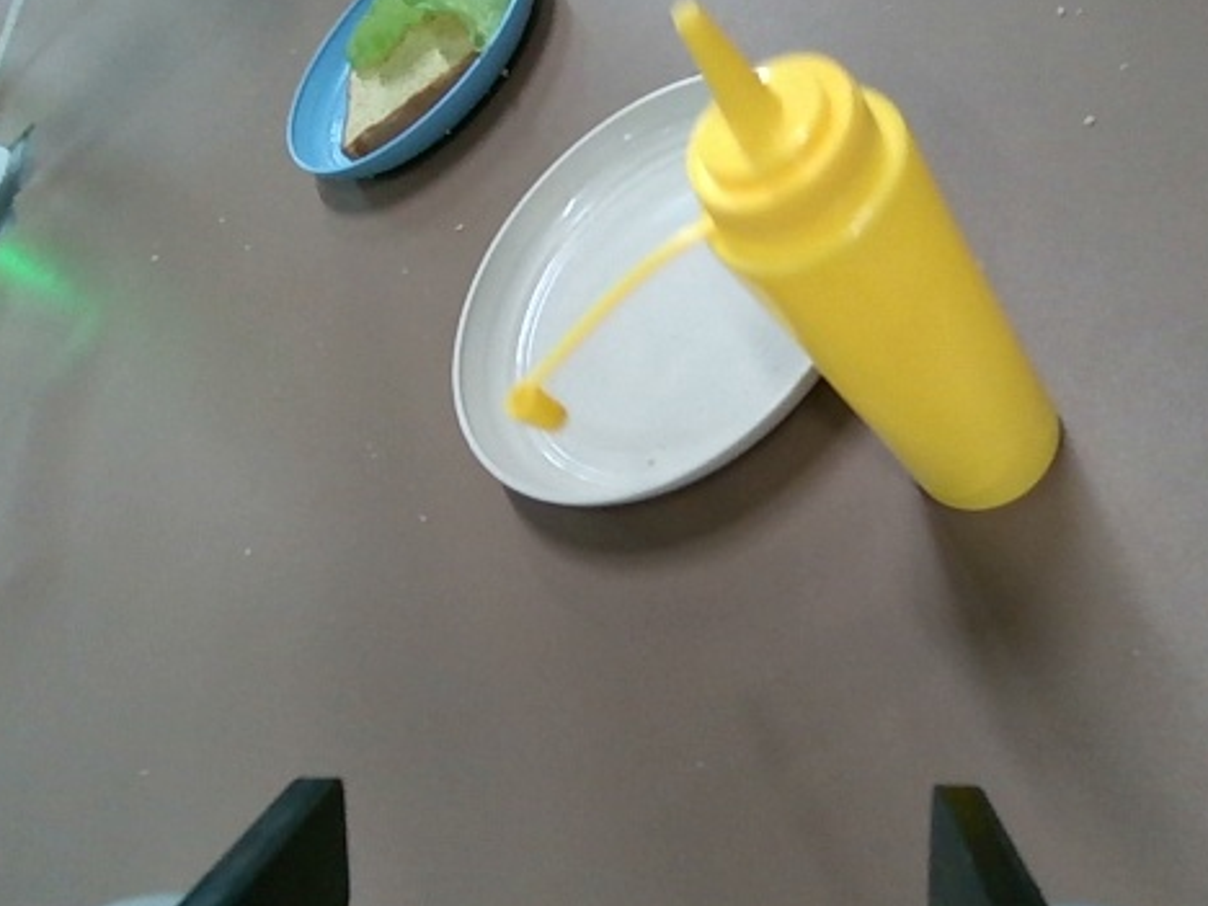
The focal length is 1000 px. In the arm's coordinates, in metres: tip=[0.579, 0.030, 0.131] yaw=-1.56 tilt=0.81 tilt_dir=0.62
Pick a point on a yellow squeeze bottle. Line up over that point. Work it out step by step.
Yellow squeeze bottle: pixel (819, 194)
Spot straight below the gripper: (931, 880)
Gap right in the image ≈ 0.043 m (measured in the arm's xy plane; from this camera angle, the point appears left of the landing spot)
Gap up in the image ≈ 0.106 m
Image right, in the arm's axes = (cos(yaw), sin(yaw)) = (cos(-1.56), sin(-1.56)) = (0.011, -1.000)
Image up, in the arm's axes = (-sin(yaw), cos(yaw)) = (1.000, 0.011)
Move = gap right × image right + gap up × image up = 0.043 × (0.011, -1.000) + 0.106 × (1.000, 0.011) = (0.106, -0.042) m
Target = tip + move = (0.579, 0.030) + (0.106, -0.042) = (0.685, -0.012) m
Distance to move = √(0.106² + (-0.042)²) = 0.114 m
Lined up already (within 0.02 m)? 0.114 ≥ 0.02, so no
